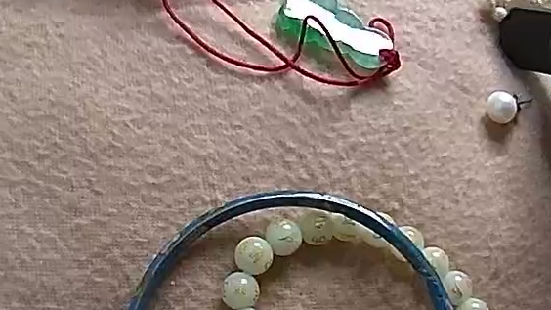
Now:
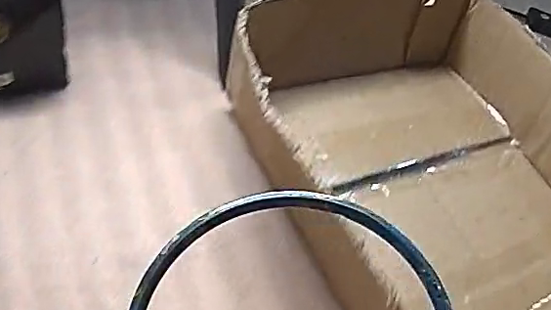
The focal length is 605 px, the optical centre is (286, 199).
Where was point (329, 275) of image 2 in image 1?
out of view
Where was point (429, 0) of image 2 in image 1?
out of view
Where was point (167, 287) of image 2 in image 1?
out of view
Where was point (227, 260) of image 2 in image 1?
out of view
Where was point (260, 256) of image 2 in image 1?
out of view
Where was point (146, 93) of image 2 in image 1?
out of view
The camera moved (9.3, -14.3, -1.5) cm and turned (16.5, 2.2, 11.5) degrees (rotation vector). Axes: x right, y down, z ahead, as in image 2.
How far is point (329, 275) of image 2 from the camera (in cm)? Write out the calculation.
In image 1: out of view, so can't triangulate
Estimated depth ≈ 26.9 cm
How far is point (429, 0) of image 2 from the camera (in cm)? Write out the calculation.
In image 1: out of view, so can't triangulate
Estimated depth ≈ 34.9 cm
